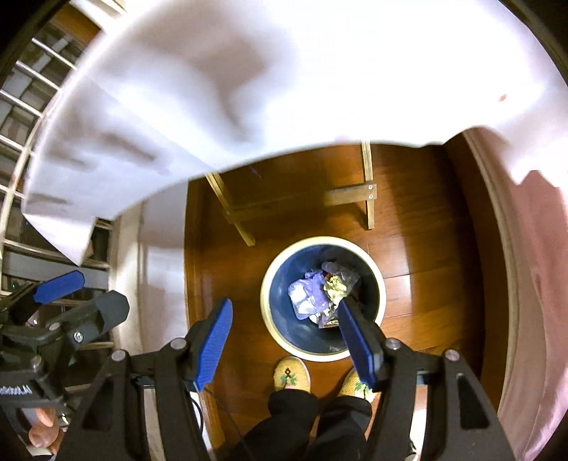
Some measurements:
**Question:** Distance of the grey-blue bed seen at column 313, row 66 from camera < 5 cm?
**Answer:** I can't spot any grey-blue bed.

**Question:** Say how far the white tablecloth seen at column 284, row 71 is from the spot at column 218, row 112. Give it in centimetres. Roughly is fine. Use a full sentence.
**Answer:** The white tablecloth seen at column 284, row 71 and the spot at column 218, row 112 are 4 cm apart.

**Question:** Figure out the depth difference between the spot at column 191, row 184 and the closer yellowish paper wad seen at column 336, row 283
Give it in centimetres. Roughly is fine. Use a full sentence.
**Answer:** From the viewpoint, the spot at column 191, row 184 is farther than the yellowish paper wad seen at column 336, row 283 by approximately 26 cm.

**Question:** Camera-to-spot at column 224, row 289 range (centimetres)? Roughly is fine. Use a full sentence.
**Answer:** The camera is separated from the spot at column 224, row 289 by 73 cm.

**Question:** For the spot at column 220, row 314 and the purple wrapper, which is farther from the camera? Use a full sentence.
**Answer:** Of the spot at column 220, row 314 and the purple wrapper, the one with the larger depth is the purple wrapper.

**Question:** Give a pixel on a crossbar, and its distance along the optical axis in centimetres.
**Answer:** column 350, row 195, 51 cm

